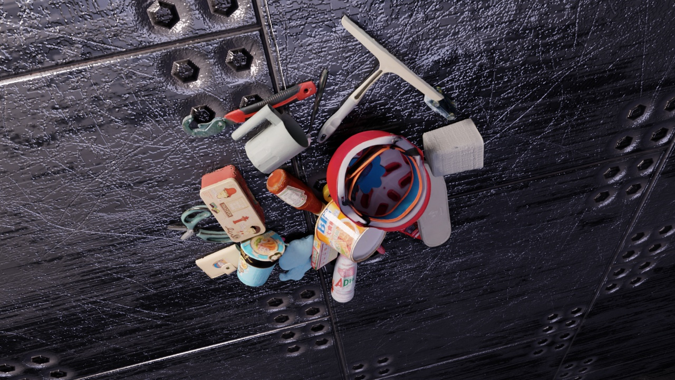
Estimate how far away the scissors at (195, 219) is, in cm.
113.2
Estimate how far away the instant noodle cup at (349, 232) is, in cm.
114.7
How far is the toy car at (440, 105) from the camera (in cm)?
102.4
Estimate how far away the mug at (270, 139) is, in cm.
96.9
